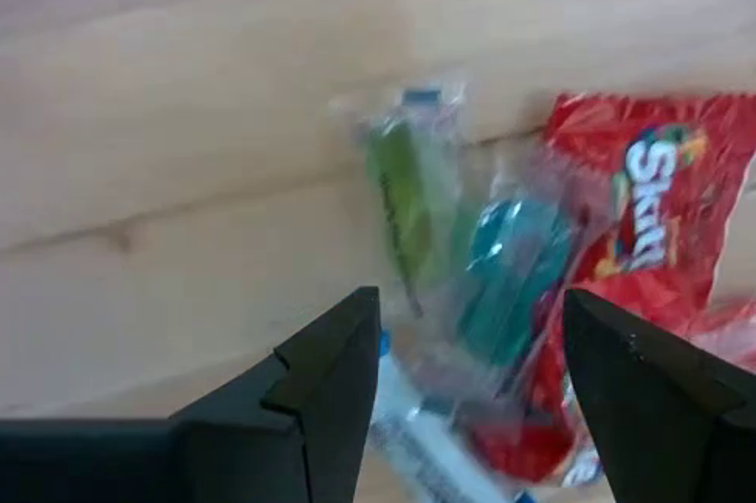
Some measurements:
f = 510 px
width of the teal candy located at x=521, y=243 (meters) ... 0.020
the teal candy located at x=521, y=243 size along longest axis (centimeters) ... 4.4
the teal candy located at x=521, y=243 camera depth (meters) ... 0.128
